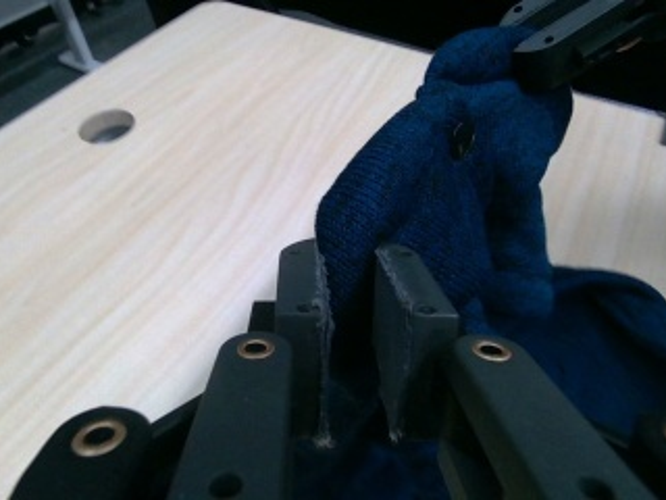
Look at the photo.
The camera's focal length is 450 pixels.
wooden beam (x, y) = no wooden beam visible
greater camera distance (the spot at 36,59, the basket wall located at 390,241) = not in view
